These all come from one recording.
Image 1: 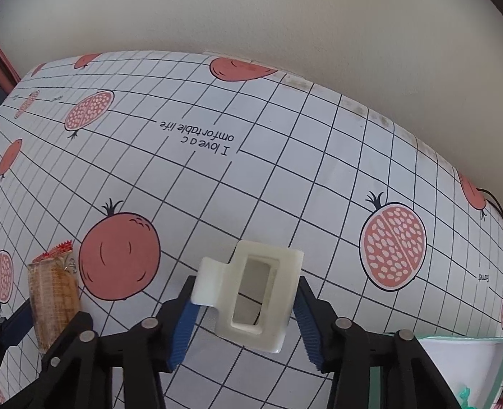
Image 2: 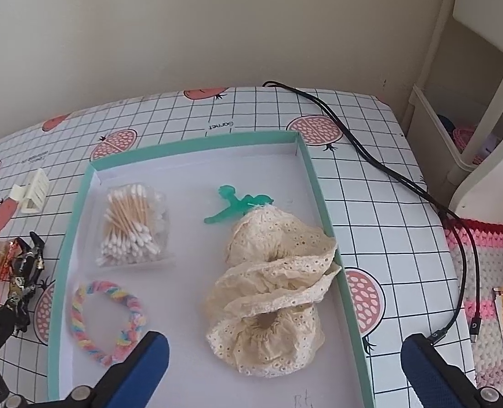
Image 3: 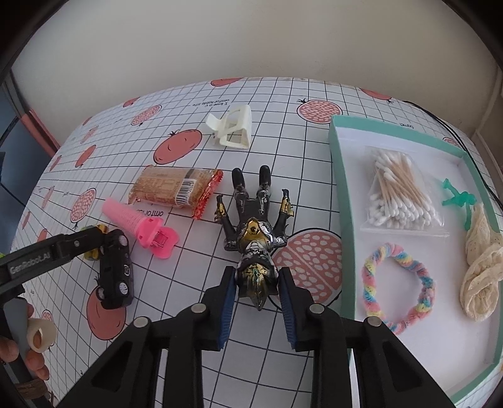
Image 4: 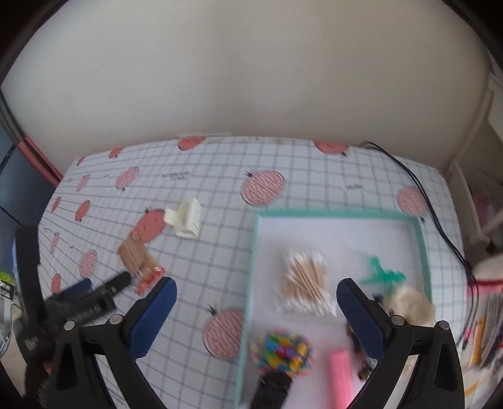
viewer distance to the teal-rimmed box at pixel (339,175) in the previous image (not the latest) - 15.1 cm
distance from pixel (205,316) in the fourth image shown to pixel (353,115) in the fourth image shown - 45.1 cm
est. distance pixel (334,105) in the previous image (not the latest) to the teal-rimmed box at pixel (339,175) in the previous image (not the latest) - 16.5 cm
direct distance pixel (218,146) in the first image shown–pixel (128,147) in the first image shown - 8.1 cm
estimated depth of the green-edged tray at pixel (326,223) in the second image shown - 21.9 cm
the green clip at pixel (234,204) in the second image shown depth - 24.5 cm
